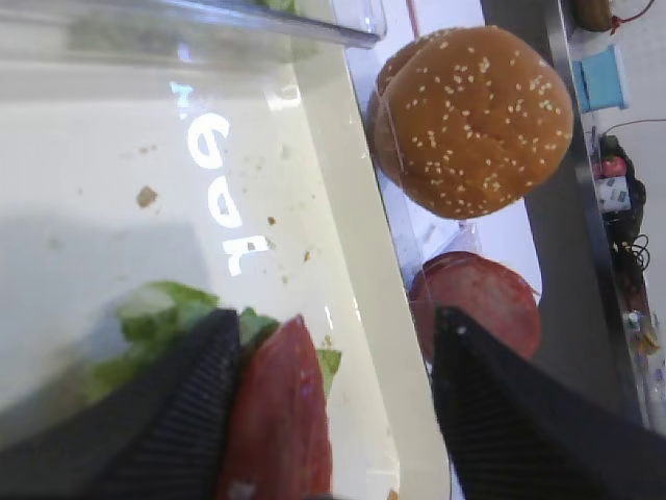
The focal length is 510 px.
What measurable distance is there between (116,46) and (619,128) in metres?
1.618

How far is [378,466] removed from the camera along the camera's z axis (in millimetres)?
249

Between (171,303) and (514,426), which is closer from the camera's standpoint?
(514,426)

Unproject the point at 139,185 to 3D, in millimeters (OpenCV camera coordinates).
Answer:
(-60, -12, 157)

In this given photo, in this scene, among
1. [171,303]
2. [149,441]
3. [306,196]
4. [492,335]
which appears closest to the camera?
[149,441]

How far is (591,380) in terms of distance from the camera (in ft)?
3.768

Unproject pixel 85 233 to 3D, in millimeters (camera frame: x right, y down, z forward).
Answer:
(-68, 2, 140)

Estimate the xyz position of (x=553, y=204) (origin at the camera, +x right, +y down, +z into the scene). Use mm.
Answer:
(461, -44, 1082)

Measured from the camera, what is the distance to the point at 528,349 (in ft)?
0.821

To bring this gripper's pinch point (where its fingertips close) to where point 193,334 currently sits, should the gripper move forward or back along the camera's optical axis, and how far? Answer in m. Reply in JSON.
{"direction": "back", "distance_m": 0.020}

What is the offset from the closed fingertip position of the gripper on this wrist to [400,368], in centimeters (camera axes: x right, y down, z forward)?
(3.2, 4.4, 13.6)

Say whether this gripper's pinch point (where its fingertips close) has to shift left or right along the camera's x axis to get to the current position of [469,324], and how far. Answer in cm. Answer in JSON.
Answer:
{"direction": "right", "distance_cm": 2.7}

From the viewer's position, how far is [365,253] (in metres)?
0.249

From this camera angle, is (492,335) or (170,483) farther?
(492,335)

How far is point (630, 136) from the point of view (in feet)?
4.833

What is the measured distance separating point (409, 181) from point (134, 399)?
7.92 inches

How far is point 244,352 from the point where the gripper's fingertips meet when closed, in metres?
0.023

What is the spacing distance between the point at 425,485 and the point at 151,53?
0.234 meters

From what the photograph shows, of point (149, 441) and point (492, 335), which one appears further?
point (492, 335)

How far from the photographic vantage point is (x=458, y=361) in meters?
0.100

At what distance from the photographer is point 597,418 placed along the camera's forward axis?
0.234 feet

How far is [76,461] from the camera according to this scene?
0.060 meters

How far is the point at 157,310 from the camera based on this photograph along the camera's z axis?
0.508ft

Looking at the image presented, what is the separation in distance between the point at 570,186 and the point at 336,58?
1162mm

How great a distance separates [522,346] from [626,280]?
132.2cm

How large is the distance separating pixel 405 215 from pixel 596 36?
1.539 metres

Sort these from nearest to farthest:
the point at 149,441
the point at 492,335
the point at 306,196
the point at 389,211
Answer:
the point at 149,441 < the point at 492,335 < the point at 306,196 < the point at 389,211
